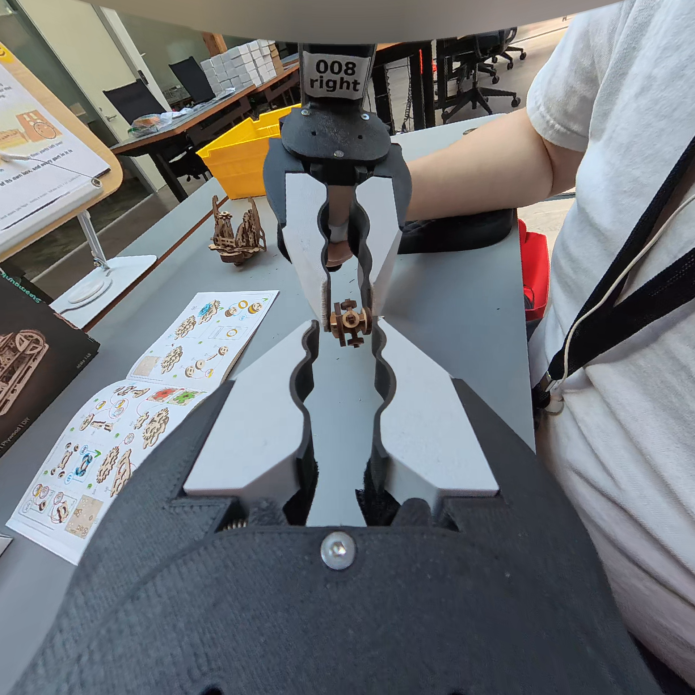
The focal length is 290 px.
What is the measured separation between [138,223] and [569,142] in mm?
4281

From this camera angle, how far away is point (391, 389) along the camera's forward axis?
0.09m

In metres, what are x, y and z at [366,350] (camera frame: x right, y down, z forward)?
(0.018, 0.003, 0.278)

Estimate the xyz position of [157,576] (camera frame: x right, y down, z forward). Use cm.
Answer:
(-3.1, 3.7, 4.7)

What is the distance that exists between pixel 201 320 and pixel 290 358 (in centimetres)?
32.7

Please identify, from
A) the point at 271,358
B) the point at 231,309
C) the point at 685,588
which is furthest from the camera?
the point at 231,309

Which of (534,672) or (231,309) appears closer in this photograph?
(534,672)

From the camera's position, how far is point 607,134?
0.611 feet

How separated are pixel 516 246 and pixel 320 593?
0.36m

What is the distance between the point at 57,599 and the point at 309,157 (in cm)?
34.6

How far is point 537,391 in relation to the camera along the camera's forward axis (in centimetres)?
21.9

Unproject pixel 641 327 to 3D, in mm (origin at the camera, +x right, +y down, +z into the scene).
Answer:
(145, -10, 144)

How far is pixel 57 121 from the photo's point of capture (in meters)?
0.43

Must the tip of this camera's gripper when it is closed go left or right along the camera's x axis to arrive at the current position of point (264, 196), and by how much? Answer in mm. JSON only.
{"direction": "left", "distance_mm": 178}

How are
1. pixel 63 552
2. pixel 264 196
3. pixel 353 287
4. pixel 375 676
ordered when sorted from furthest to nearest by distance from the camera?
pixel 264 196, pixel 353 287, pixel 63 552, pixel 375 676

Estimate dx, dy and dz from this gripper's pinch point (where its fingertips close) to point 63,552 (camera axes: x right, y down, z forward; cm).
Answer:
(-21.8, 17.2, 7.2)

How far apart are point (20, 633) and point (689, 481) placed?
0.40 m

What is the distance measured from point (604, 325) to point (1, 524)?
0.49m

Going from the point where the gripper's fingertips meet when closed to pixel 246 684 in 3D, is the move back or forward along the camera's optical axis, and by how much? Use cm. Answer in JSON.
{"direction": "back", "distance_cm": 11.5}

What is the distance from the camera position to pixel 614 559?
18.0 centimetres

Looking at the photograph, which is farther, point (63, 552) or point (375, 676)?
point (63, 552)

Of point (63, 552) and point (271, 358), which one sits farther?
point (63, 552)

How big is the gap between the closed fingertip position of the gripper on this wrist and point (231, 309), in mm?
275

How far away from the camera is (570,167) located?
29.8cm

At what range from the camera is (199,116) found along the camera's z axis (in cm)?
202.1

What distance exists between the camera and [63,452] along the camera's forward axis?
0.908ft

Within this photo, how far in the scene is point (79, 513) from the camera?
0.782 feet
